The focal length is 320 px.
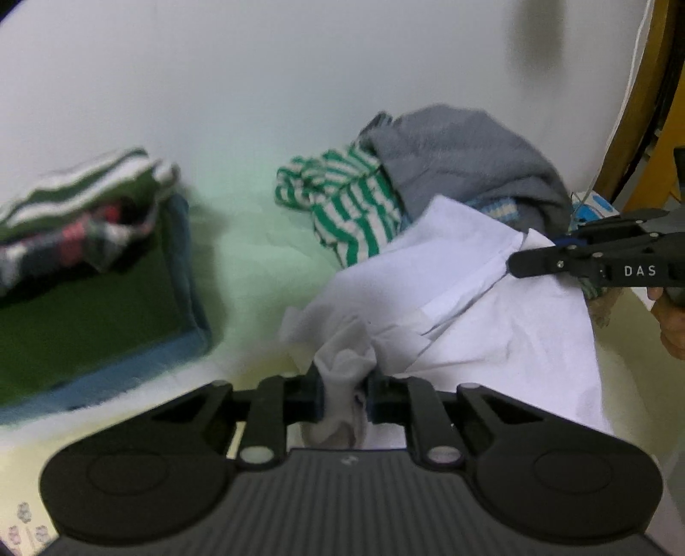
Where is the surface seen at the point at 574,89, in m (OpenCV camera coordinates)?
(0.535, -0.476, 0.529)

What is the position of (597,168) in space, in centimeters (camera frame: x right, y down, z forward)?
(92.2, -44.4, 89.8)

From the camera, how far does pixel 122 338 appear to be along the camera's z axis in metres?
0.13

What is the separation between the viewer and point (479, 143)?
0.27m

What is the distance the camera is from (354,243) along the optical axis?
0.869 ft

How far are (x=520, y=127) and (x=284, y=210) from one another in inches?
20.56

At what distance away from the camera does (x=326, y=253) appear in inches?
11.47

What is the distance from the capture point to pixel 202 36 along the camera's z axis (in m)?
0.21

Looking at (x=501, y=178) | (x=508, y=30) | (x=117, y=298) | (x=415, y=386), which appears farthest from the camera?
(x=508, y=30)

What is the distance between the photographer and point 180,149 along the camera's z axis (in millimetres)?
284

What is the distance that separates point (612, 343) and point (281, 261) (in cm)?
35.6

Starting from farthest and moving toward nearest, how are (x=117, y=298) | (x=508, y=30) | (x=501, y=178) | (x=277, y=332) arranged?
(x=508, y=30) → (x=501, y=178) → (x=277, y=332) → (x=117, y=298)

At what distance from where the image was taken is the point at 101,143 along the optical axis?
0.730 ft

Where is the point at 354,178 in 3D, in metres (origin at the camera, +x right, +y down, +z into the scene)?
(0.000, -0.098, 0.284)

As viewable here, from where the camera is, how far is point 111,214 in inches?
4.77

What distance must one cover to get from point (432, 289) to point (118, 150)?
0.33 m

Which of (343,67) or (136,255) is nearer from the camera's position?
(136,255)

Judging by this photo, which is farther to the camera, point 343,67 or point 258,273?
point 343,67

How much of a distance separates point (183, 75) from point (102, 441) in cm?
31.9

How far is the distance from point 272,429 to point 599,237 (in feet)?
0.80

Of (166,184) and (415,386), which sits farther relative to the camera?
(166,184)

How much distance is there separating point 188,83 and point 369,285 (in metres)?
0.27

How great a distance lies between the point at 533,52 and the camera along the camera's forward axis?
0.40 meters
